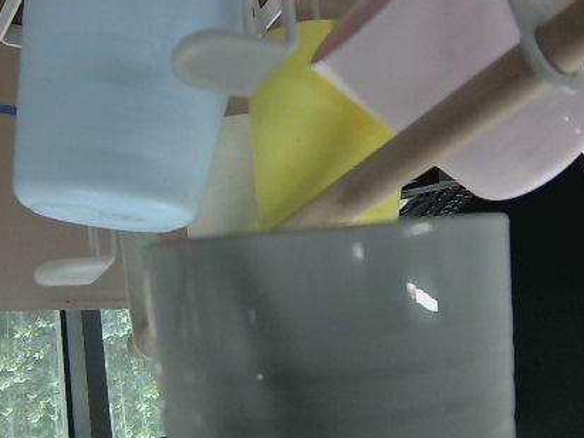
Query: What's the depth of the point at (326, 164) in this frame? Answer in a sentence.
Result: The point at (326, 164) sits about 25.0 centimeters away.
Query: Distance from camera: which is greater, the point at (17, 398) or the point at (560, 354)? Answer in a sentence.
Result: The more distant is the point at (17, 398).
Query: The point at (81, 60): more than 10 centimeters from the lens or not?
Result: Yes
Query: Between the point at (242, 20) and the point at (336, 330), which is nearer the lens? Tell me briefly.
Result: The point at (336, 330).
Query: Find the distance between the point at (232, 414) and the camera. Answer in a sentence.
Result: The point at (232, 414) sits about 10.4 centimeters away.
